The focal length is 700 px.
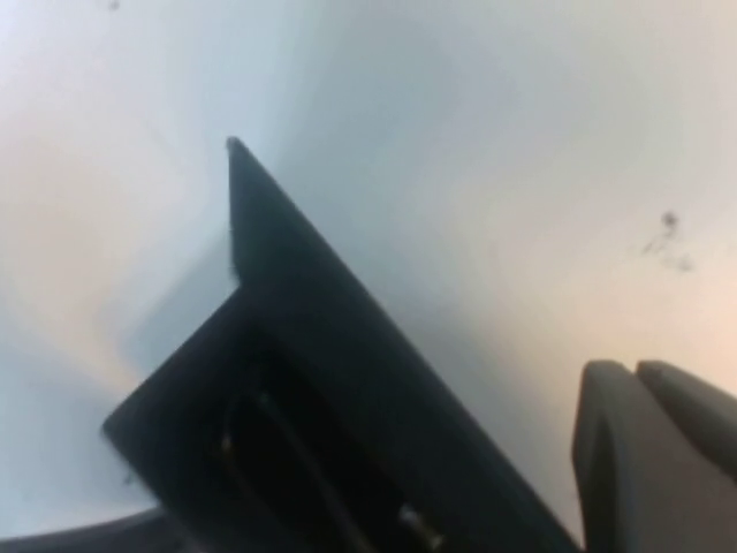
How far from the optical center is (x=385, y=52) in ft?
0.68

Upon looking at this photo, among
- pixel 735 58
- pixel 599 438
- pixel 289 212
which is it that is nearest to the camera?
pixel 599 438

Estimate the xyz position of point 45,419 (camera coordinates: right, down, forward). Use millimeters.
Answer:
(-119, 48, 262)

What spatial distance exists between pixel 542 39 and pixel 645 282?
0.236ft

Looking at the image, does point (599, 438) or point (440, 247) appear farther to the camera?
point (440, 247)

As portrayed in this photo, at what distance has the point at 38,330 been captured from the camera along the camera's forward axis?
259 millimetres

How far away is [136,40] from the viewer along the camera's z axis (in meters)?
0.23

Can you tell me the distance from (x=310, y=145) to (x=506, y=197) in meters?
0.06

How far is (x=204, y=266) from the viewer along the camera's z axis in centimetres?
23.4

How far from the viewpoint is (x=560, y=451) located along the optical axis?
20.2cm

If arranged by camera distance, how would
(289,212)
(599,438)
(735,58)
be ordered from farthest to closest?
(289,212) → (735,58) → (599,438)

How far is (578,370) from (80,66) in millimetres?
191

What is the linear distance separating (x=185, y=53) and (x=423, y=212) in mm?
94

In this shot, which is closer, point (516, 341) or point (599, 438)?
point (599, 438)

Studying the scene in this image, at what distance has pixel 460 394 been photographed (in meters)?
0.21

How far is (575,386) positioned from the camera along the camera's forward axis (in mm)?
199

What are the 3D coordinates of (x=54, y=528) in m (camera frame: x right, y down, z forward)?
(-0.117, 0.089, 0.265)

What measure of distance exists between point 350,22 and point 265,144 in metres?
0.04

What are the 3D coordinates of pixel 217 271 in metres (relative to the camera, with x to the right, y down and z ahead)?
(-0.050, -0.007, 0.233)

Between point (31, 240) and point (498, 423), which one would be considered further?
point (31, 240)

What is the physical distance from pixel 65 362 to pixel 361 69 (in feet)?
0.49

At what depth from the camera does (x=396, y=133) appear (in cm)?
20.8

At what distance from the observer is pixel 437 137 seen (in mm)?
205
